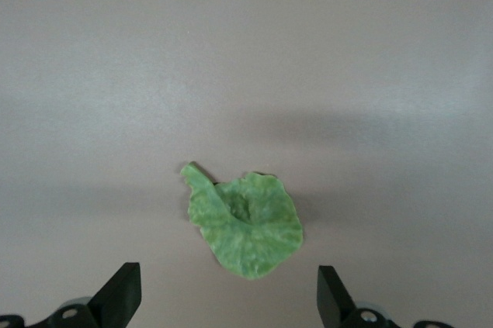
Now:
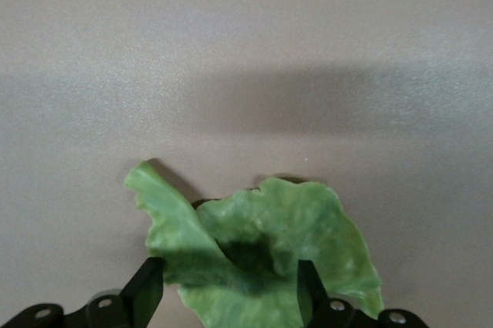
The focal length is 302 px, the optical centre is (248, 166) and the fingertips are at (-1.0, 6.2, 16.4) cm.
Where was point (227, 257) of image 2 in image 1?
[227, 211]
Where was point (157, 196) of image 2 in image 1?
[196, 179]
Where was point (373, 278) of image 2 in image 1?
[297, 223]
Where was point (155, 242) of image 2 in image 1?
[193, 201]
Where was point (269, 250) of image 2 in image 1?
[248, 208]
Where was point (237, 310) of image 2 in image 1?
[230, 240]
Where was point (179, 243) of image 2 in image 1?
[205, 201]
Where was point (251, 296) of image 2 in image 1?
[238, 232]
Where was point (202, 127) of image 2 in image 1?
[219, 146]
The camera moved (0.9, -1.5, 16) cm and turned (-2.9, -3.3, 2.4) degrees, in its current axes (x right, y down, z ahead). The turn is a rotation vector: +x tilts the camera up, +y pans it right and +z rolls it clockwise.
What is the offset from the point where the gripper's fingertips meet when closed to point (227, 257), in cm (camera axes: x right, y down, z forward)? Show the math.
In image 1: (227, 211)
Lens distortion: small
With the camera's turn undone = (227, 211) rotated by (2.9, 3.3, -2.4) degrees = (246, 196)
Disparity in y = 196 - 257 = -61 px
Pixels from centre = 196 - 166 = 30 px
Depth = (focal length * move down - pixels from centre * move ahead) / disparity = (302 * (-1.5) - 30 * 16) / (-61) = (-453 - 480) / (-61) = -933 / (-61) = 15.3 cm
Right of the camera = (x - centre x) * depth / focal length = (227 - 248) * 15.3 / 302 = -1.1 cm
Down from the camera = (y - centre y) * depth / focal length = (257 - 166) * 15.3 / 302 = 4.6 cm
Offset = (right, down, depth) - fingertips = (-1.1, 4.6, 15.3) - (-1.0, 6.2, 16.4) = (-0.1, -1.6, -1.1) cm
Between the fingers? maybe
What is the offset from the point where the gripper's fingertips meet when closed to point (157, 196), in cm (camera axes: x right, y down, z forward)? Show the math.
In image 1: (196, 179)
Lens distortion: small
With the camera's turn undone = (196, 179) rotated by (2.9, 3.3, -2.4) degrees = (214, 165)
Disparity in x = 214 - 157 = 57 px
Pixels from centre = 214 - 248 = -34 px
Depth = (focal length * move right - pixels from centre * move ahead) / disparity = (302 * 0.9 - (-34) * 16) / 57 = (271.8 - (-544)) / 57 = 815.8 / 57 = 14.3 cm
Right of the camera = (x - centre x) * depth / focal length = (157 - 248) * 14.3 / 302 = -4.3 cm
Down from the camera = (y - centre y) * depth / focal length = (196 - 166) * 14.3 / 302 = 1.4 cm
Offset = (right, down, depth) - fingertips = (-4.3, 1.4, 14.3) - (-1.0, 6.2, 16.4) = (-3.3, -4.8, -2.1) cm
Between the fingers? no
